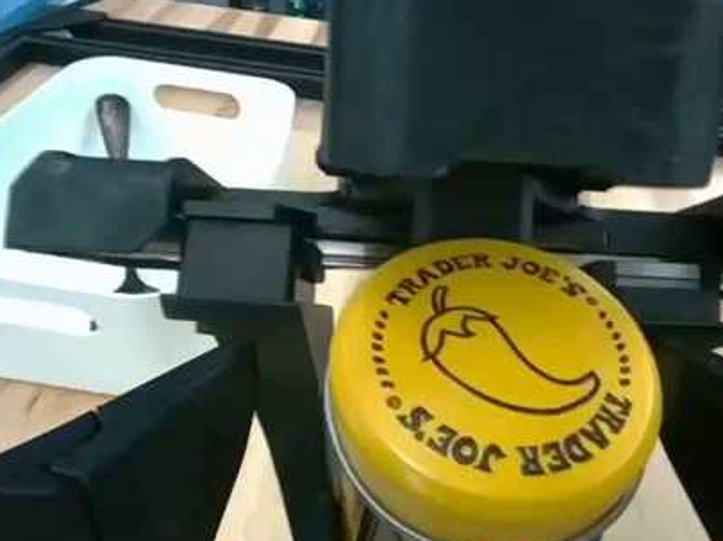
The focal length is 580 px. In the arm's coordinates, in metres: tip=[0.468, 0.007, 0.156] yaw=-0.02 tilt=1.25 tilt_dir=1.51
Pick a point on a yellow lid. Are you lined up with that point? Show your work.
Yellow lid: at (497, 390)
Where the gripper would land if lowered vertically: (460, 363)
Gap right in the picture ≈ 0.000 m
Gap up in the picture ≈ -0.023 m
Picture right, in the arm's axes = (cos(yaw), sin(yaw)) = (cos(-0.02), sin(-0.02)) = (1.000, -0.020)
Picture up, in the arm's axes = (-sin(yaw), cos(yaw)) = (0.020, 1.000)
Move = gap right × picture right + gap up × picture up = 0.000 × (1.000, -0.020) + (-0.023) × (0.020, 1.000) = (0.000, -0.023) m
New position = tip + move = (0.468, 0.007) + (0.000, -0.023) = (0.468, -0.016) m
Distance to move = √(0.000² + (-0.023)²) = 0.023 m
Lined up (within 0.02 m)? 0.023 ≥ 0.02, so no
